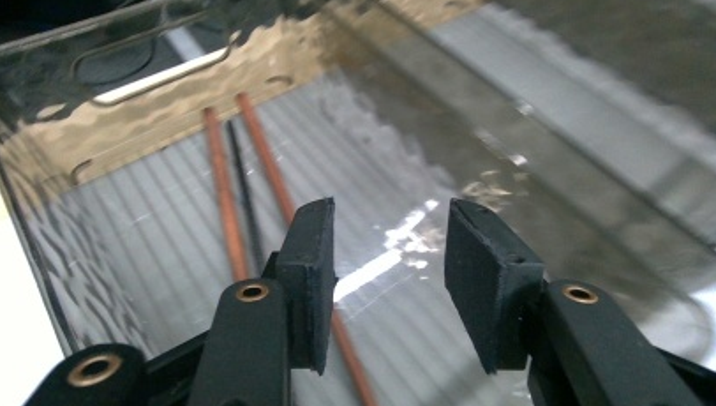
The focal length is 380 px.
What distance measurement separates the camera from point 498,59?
0.30 metres

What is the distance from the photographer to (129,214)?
0.695 feet

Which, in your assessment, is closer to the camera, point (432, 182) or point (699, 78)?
point (432, 182)

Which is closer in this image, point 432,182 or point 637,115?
point 432,182

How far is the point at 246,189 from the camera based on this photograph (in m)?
0.22

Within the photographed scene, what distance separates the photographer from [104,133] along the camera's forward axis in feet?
0.73

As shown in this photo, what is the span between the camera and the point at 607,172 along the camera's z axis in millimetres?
145

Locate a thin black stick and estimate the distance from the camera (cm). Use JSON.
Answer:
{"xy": [246, 193], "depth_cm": 22.2}

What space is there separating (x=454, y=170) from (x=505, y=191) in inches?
1.10

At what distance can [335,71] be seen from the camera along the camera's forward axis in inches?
8.71

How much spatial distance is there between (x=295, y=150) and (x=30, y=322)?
159mm

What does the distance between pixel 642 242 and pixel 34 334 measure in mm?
268

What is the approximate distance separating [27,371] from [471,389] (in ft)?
0.66

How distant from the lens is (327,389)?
6.65 inches

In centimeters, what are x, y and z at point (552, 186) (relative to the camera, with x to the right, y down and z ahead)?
(8.6, -0.7, 16.9)

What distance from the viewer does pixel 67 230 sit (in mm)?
161

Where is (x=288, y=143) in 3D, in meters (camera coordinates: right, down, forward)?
(-0.044, -0.037, 0.242)
